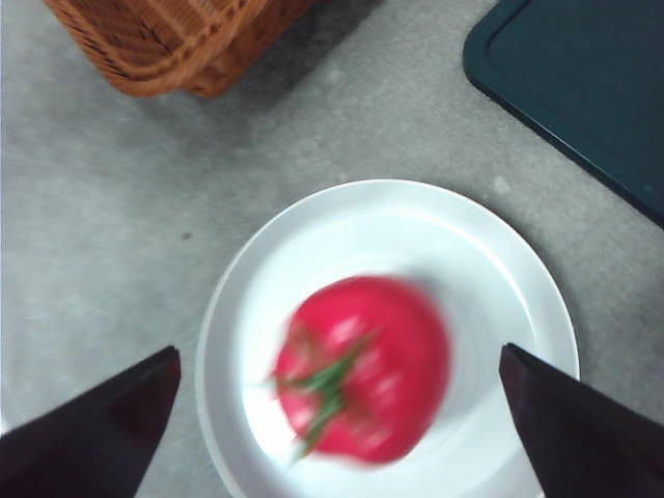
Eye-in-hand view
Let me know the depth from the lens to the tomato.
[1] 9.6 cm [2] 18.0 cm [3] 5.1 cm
2
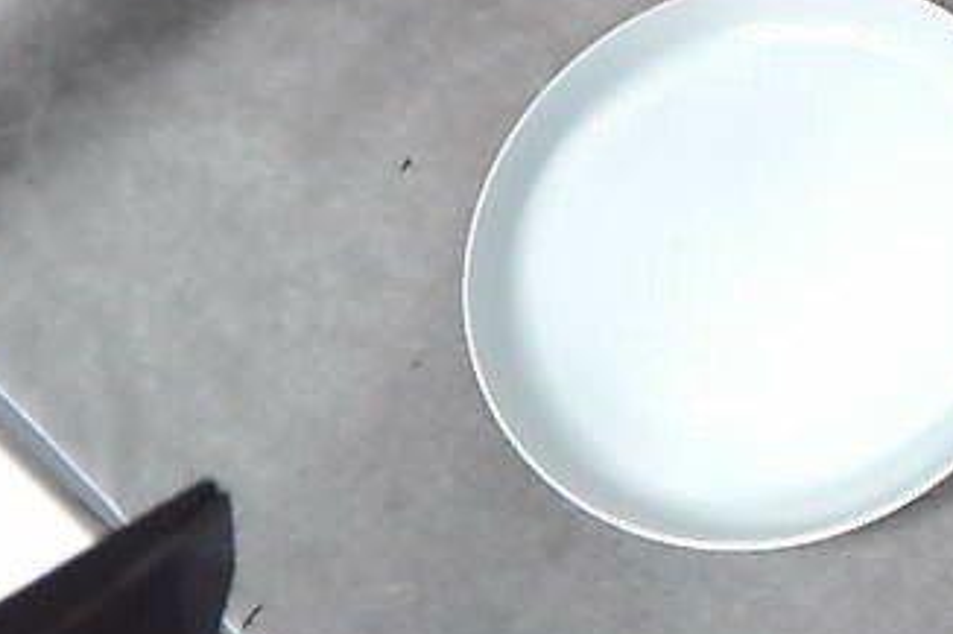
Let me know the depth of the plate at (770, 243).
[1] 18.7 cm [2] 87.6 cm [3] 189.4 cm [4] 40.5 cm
4
